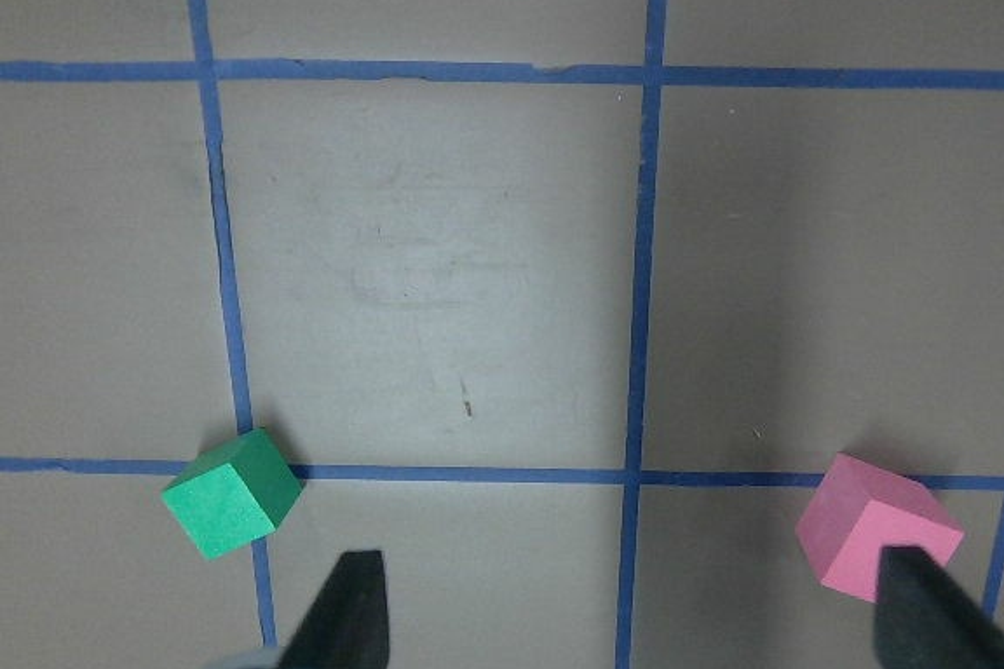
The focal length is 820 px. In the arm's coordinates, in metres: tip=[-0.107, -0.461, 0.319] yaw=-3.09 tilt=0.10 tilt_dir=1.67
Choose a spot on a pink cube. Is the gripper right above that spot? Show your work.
Pink cube: pixel (865, 507)
Spot straight below the gripper: (600, 263)
Offset right in the picture ≈ 0.143 m
Offset up in the picture ≈ -0.129 m
Picture right, in the arm's axes = (cos(yaw), sin(yaw)) = (cos(-3.09), sin(-3.09)) = (-0.999, -0.052)
Picture up, in the arm's axes = (-sin(yaw), cos(yaw)) = (0.052, -0.999)
Move = offset right × picture right + offset up × picture up = 0.143 × (-0.999, -0.052) + (-0.129) × (0.052, -0.999) = (-0.150, 0.121) m
New position = tip + move = (-0.107, -0.461) + (-0.150, 0.121) = (-0.257, -0.340) m
Length of the move = √((-0.150)² + 0.121²) = 0.193 m
Lined up (within 0.02 m)? 0.193 ≥ 0.02, so no
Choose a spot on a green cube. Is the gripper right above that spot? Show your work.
Green cube: pixel (237, 490)
Spot straight below the gripper: (600, 263)
Offset right in the picture ≈ -0.205 m
Offset up in the picture ≈ -0.115 m
Picture right, in the arm's axes = (cos(yaw), sin(yaw)) = (cos(-3.09), sin(-3.09)) = (-0.999, -0.052)
Picture up, in the arm's axes = (-sin(yaw), cos(yaw)) = (0.052, -0.999)
Move = offset right × picture right + offset up × picture up = -0.205 × (-0.999, -0.052) + (-0.115) × (0.052, -0.999) = (0.199, 0.126) m
New position = tip + move = (-0.107, -0.461) + (0.199, 0.126) = (0.092, -0.335) m
Length of the move = √(0.199² + 0.126²) = 0.236 m
Lined up (within 0.02 m)? 0.236 ≥ 0.02, so no
